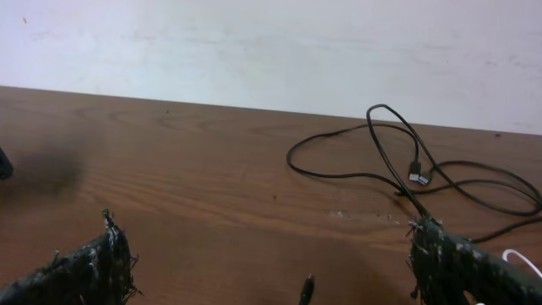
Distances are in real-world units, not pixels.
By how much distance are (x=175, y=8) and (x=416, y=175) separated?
53.6 cm

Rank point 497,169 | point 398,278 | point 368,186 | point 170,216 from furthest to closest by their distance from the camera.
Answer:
point 497,169, point 368,186, point 170,216, point 398,278

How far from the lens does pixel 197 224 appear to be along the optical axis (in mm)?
332

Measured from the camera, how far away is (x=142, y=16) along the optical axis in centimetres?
57.1

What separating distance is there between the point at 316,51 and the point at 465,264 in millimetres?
536

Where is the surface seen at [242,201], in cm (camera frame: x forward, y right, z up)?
(37.1, -3.8, -6.4)

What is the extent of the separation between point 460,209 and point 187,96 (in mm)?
558

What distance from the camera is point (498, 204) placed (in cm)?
37.8

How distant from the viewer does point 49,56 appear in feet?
2.133

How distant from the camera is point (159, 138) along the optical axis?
0.509 meters

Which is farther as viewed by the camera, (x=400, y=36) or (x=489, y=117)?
(x=489, y=117)

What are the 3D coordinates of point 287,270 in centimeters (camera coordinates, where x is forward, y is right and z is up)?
(28.4, 1.6, -11.9)

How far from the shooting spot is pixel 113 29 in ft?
1.950

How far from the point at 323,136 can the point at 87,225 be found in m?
0.392

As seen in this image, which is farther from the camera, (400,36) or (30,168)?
(400,36)

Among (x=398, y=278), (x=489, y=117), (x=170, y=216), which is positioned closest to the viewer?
(x=398, y=278)

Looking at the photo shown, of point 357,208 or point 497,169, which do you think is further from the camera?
point 497,169

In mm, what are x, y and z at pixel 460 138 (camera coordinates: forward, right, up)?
(538, 359, 26)

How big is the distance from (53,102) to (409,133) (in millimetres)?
786

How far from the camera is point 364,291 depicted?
0.266 m

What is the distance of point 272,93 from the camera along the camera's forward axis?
2.001ft

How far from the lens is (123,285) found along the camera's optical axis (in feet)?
0.303

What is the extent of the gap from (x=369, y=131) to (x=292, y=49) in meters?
0.221
